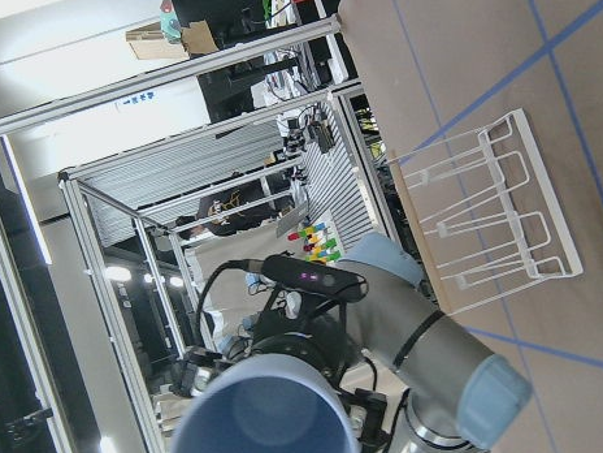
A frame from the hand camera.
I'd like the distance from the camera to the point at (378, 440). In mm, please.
398

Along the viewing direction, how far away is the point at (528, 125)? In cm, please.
77

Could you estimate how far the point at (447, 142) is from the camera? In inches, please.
42

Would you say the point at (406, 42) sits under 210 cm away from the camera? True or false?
True.

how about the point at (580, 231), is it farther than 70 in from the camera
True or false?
False.

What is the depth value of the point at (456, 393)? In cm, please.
56

